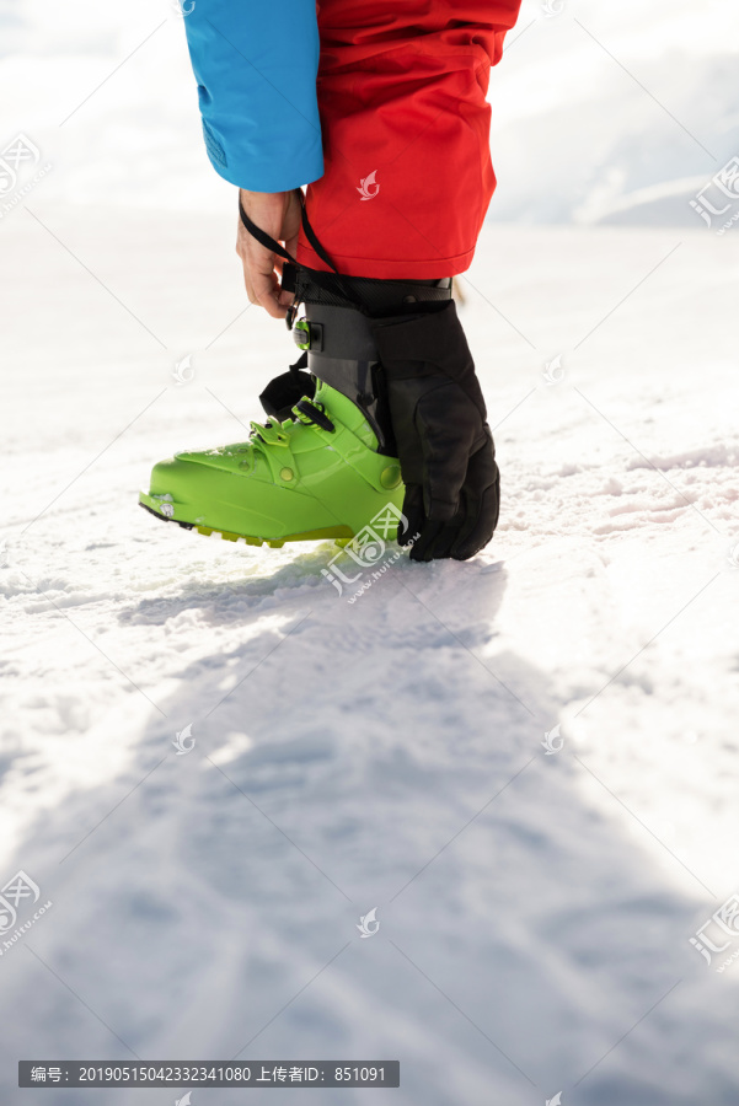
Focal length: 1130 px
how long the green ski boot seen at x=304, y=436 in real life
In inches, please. About 13.9 in
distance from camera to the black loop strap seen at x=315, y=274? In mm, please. About 1214 mm
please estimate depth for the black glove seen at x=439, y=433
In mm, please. About 1177 mm
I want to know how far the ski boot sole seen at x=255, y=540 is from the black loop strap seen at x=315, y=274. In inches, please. About 11.7 in
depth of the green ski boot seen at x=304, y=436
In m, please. About 1.247 m
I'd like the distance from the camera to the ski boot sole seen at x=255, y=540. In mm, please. About 1256 mm
